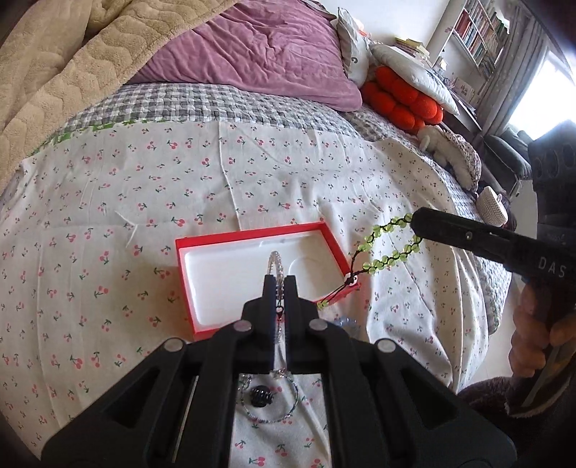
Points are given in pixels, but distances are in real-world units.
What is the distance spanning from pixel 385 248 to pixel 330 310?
0.172 m

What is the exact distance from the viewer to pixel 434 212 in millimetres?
110

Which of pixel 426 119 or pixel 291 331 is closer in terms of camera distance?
pixel 291 331

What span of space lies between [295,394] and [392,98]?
103.8 cm

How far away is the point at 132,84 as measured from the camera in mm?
388

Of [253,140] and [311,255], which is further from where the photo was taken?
[253,140]

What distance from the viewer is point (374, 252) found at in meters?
0.327

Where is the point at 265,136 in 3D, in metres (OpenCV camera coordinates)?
(-0.024, -0.172, 0.397)

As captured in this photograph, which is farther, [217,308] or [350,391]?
[217,308]

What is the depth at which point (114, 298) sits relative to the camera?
6.96 inches

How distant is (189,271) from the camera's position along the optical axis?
197mm

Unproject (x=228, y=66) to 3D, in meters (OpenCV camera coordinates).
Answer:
(-0.135, -0.431, 0.469)

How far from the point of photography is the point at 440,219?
0.105m

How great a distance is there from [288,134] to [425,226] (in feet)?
1.205

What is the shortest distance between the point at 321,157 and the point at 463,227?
1.265ft

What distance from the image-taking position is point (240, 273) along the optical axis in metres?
0.219

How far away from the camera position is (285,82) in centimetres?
55.5
